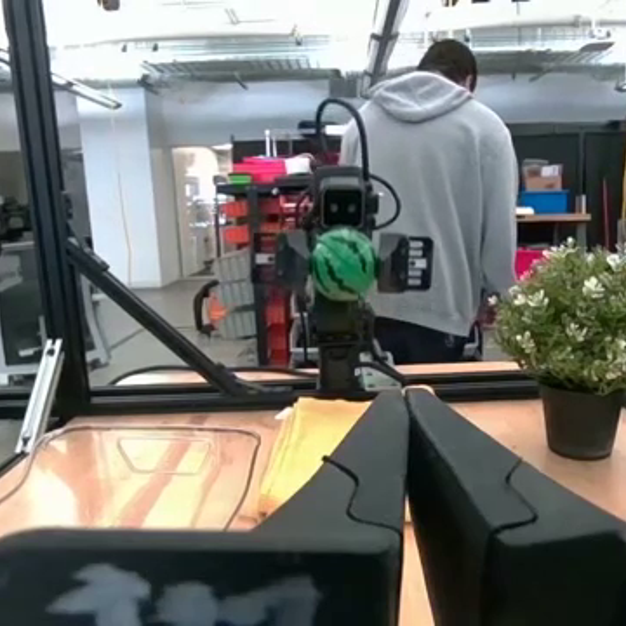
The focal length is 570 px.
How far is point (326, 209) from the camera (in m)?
0.574
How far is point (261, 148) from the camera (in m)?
3.684
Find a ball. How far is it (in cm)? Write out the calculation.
Location: (341, 259)
Endpoints: (344, 228), (344, 299)
Apparent span = 299 − 228 = 71 px
Real span ≈ 6.1 cm
Distance from the camera = focal length × real span / apparent span = 570 × 6.1 / 71 = 49.0 cm
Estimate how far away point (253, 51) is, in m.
4.395
